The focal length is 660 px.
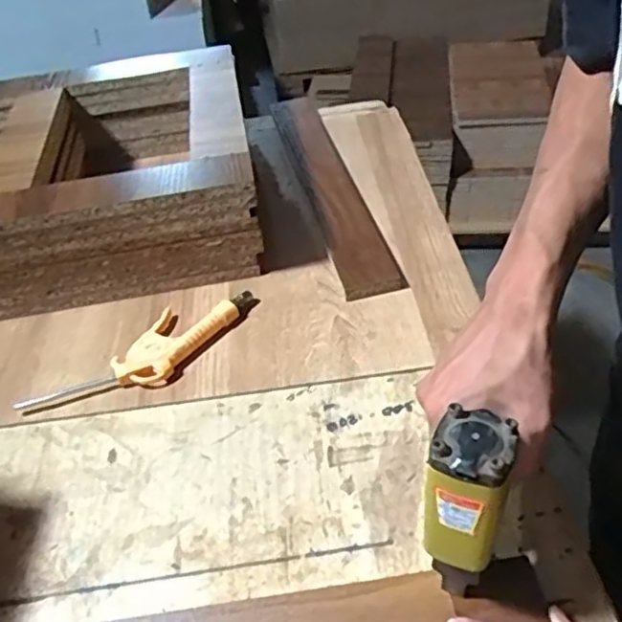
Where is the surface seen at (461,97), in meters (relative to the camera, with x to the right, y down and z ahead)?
(0.466, -0.661, 2.030)

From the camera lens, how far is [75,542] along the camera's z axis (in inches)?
20.35

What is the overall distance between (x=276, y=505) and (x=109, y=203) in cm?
33.9

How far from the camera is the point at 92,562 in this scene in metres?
0.500

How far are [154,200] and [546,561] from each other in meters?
0.472

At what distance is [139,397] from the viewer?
24.50 inches

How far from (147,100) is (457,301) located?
55.3cm

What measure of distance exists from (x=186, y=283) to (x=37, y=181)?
0.191 meters

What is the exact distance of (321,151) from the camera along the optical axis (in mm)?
949

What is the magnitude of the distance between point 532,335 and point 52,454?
42.7 cm

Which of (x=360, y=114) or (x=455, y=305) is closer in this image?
(x=455, y=305)

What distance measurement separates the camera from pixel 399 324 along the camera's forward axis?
0.661m

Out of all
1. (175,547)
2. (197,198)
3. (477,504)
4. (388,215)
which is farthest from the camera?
(388,215)

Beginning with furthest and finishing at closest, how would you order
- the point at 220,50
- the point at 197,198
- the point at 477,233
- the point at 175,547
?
1. the point at 477,233
2. the point at 220,50
3. the point at 197,198
4. the point at 175,547

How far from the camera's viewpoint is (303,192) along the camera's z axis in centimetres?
88.5

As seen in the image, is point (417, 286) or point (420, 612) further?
point (417, 286)

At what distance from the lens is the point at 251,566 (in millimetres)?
486

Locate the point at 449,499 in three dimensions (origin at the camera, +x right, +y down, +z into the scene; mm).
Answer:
(76, 103, 360)

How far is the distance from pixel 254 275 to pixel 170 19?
6.763 ft

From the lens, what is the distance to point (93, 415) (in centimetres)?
61.2

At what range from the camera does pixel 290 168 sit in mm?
924

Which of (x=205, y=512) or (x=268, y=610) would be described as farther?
(x=205, y=512)

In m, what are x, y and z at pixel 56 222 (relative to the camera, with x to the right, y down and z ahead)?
(-0.253, -0.088, 0.655)
